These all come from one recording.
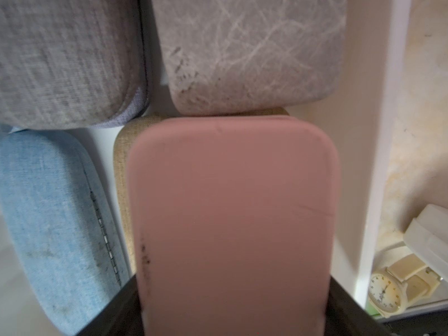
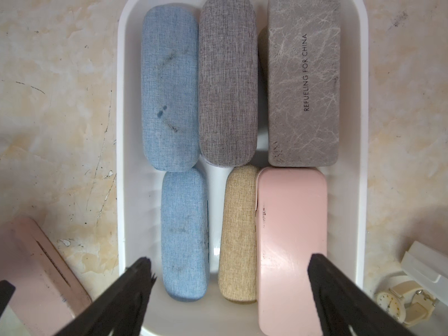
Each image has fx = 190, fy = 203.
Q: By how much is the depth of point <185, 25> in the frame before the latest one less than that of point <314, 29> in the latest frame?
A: 11.6 cm
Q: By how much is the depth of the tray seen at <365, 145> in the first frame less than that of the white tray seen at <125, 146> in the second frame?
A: 11.8 cm
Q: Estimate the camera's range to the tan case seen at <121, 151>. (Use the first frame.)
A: about 11.3 cm
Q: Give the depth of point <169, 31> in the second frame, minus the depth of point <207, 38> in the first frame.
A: 13.2 cm
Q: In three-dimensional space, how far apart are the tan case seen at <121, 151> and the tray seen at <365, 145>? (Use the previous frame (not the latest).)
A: about 13.0 cm
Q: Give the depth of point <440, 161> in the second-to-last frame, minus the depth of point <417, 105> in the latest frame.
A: -8.2 cm
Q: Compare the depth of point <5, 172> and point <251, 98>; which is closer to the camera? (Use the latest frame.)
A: point <251, 98>
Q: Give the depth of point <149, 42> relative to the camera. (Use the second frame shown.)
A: about 19.8 cm
